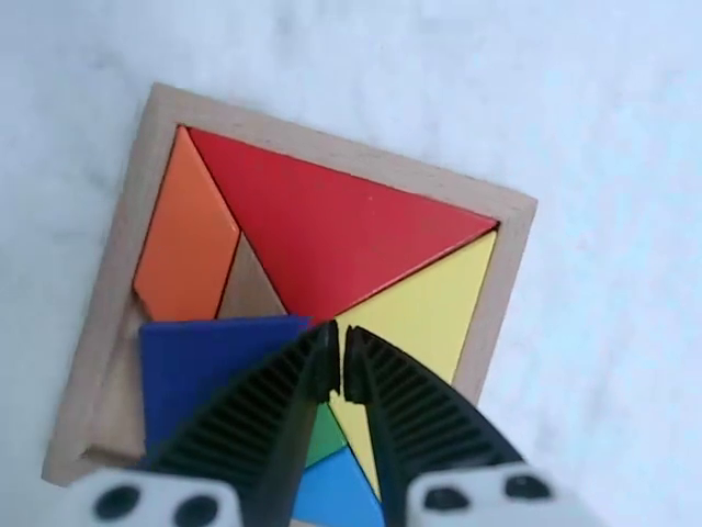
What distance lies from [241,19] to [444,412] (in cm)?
12.6

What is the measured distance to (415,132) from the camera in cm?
15.4

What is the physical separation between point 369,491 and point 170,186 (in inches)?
4.22

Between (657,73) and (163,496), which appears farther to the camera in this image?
(657,73)

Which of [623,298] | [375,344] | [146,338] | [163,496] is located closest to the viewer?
[163,496]

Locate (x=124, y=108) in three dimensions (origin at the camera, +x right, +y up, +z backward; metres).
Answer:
(-0.070, 0.046, -0.146)

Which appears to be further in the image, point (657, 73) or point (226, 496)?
point (657, 73)

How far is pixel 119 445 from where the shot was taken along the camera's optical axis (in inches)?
5.90

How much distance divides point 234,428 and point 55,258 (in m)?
0.094

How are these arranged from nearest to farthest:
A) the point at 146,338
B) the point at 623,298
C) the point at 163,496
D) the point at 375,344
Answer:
the point at 163,496, the point at 375,344, the point at 146,338, the point at 623,298

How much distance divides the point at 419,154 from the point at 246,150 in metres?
0.053

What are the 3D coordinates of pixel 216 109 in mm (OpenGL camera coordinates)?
(-42, 44, -143)

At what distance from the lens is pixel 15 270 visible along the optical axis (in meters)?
0.146

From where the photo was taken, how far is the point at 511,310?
0.158m

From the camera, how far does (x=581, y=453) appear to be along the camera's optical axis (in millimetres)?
161

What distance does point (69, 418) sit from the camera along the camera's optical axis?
5.80 inches

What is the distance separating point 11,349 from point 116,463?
0.151ft

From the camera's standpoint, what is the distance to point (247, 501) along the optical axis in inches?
2.94

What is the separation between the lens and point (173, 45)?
0.146 meters

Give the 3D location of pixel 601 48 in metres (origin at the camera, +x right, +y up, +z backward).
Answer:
(0.075, 0.068, -0.156)

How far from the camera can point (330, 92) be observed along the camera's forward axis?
0.495 feet

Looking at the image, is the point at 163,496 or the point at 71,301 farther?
the point at 71,301

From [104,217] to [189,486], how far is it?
0.332 feet
